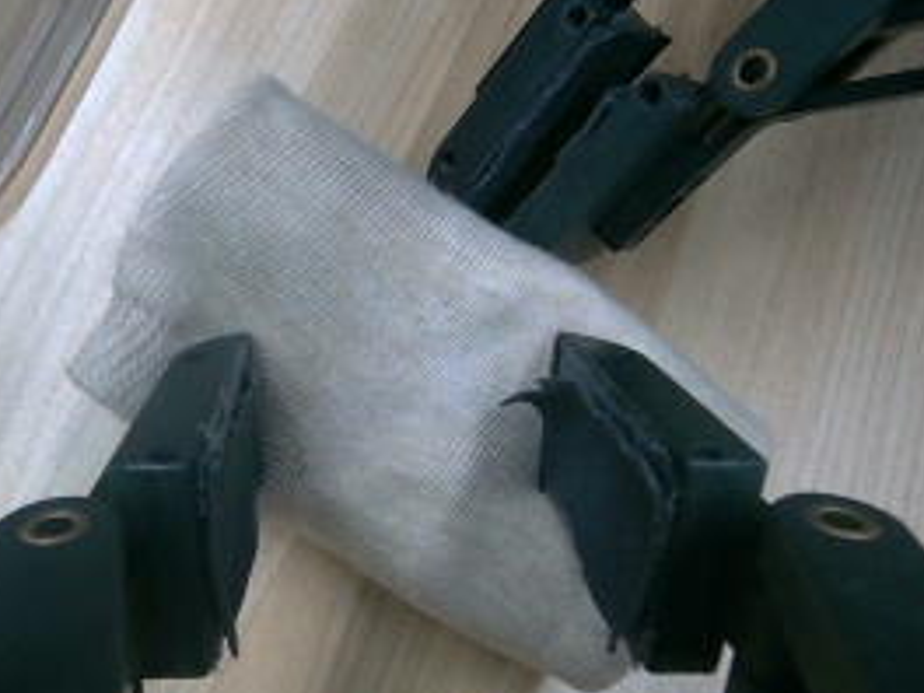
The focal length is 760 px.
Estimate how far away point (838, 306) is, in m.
0.136
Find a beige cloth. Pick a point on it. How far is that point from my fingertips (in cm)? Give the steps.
Where the fingertips would meet: pixel (383, 377), depth ~ 10.8 cm
Beige cloth: pixel (302, 246), depth ~ 10.1 cm
Forward = object depth - fingertip depth = 10.1 - 10.8 = -0.7 cm
Right of the fingertips ~ -1.1 cm
Down from the fingertips ~ -1.7 cm
Straight-line distance = sqrt(forward**2 + right**2 + down**2) = sqrt((-0.7)**2 + (-1.1)**2 + (-1.7)**2) = 2.1 cm
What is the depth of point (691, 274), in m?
0.137
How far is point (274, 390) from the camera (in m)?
0.096
